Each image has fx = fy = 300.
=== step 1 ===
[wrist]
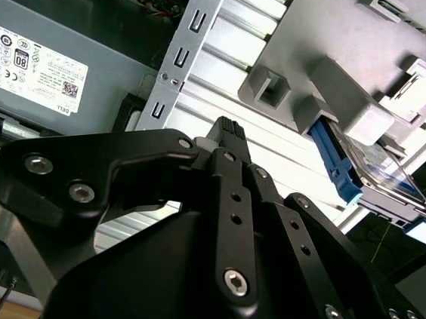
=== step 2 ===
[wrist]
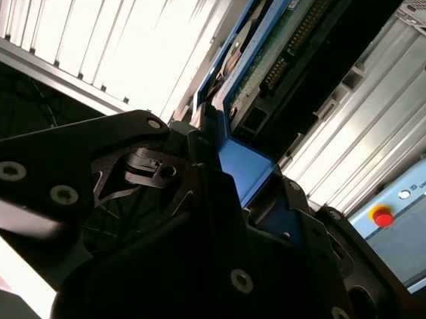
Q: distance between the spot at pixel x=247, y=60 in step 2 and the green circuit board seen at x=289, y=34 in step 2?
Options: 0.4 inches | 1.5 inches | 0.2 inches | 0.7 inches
1.5 inches
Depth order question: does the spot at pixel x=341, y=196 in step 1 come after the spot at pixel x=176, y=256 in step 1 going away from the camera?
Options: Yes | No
Yes
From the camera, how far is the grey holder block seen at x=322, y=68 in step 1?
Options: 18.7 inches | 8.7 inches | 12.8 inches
12.8 inches
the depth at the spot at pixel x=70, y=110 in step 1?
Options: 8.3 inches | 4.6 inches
8.3 inches
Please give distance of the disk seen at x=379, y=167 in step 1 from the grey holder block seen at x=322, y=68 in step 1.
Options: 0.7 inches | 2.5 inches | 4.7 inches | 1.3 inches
4.7 inches
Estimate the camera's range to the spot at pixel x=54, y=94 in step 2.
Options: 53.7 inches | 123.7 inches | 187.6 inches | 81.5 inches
53.7 inches
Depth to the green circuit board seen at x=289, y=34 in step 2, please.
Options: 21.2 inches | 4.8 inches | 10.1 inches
4.8 inches
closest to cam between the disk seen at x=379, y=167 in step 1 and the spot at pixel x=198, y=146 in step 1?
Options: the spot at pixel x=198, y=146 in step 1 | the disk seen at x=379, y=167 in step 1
the spot at pixel x=198, y=146 in step 1
